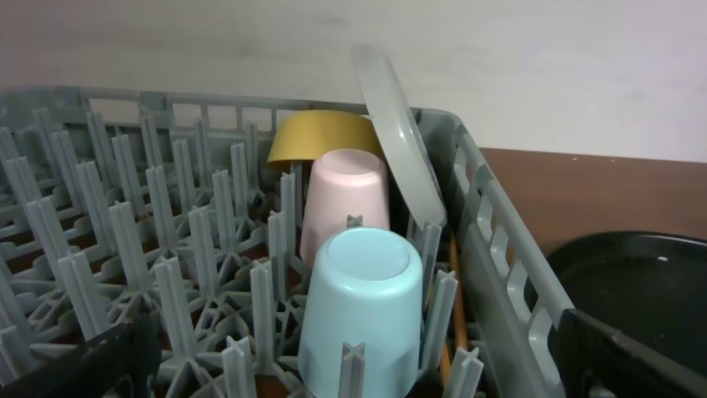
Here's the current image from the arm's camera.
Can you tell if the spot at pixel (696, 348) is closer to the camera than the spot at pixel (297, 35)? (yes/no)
Yes
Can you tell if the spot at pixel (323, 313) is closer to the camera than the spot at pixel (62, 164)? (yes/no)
Yes
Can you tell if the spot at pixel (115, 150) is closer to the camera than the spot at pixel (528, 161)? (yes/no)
Yes
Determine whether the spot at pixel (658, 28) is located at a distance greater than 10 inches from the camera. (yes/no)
Yes
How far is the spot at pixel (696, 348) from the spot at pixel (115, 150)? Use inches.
21.3
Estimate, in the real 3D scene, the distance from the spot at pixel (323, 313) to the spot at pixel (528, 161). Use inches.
18.9
